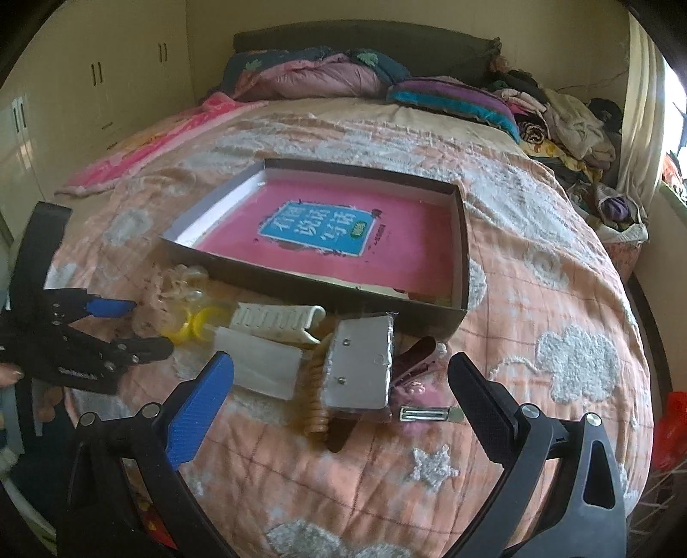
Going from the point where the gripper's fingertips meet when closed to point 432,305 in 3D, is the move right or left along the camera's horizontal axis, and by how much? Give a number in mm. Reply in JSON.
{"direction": "right", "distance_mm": 61}

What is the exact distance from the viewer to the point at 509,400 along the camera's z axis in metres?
0.07

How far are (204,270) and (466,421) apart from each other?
25.5 cm

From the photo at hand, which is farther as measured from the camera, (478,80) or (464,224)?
(478,80)

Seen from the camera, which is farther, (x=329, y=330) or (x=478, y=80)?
(x=478, y=80)

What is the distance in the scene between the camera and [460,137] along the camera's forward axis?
661mm

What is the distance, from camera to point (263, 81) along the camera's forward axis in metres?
1.00

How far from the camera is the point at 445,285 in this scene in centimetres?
23.5

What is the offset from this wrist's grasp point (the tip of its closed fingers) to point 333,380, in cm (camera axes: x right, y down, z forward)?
(-0.7, 2.7, 3.0)

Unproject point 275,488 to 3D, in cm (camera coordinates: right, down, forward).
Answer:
(-4.5, 13.7, 13.1)

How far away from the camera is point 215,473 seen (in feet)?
0.44

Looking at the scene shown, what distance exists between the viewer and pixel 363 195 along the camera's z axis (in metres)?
0.35

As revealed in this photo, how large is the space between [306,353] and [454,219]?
0.778ft

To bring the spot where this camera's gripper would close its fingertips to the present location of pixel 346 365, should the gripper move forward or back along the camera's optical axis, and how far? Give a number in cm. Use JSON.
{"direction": "forward", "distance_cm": 3.3}

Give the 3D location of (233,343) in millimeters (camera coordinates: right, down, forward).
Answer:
(-80, 45, 180)

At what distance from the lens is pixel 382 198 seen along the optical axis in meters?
0.35

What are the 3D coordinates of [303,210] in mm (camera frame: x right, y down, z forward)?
(-48, -88, 320)

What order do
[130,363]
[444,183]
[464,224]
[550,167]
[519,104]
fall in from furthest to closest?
[550,167]
[519,104]
[444,183]
[464,224]
[130,363]

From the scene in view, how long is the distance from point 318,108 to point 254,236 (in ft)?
2.82

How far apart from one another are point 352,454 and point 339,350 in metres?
0.07

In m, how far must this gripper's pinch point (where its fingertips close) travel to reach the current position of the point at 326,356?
0.05

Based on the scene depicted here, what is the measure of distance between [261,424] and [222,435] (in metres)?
0.03

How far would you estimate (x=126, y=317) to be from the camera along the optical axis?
198 mm

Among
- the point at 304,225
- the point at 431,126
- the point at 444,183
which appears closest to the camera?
the point at 304,225

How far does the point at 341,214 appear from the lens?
0.31m

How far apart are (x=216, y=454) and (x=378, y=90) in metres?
1.43

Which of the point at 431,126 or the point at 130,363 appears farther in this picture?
the point at 431,126
